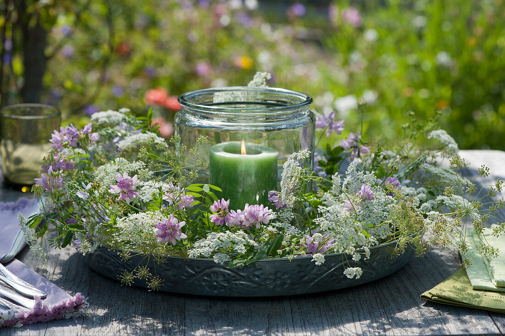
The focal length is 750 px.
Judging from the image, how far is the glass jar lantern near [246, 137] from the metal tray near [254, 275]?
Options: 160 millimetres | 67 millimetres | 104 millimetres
160 millimetres
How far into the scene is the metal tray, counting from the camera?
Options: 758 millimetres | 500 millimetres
758 millimetres
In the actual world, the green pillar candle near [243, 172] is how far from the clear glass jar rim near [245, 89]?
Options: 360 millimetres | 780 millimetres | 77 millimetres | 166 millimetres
166 millimetres
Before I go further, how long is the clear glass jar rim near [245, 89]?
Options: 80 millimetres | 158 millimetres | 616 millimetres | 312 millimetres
158 millimetres
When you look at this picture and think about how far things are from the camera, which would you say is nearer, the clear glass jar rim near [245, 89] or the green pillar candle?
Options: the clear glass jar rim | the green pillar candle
the green pillar candle
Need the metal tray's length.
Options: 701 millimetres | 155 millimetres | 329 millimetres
329 millimetres
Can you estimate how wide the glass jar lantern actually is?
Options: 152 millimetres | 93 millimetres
152 millimetres
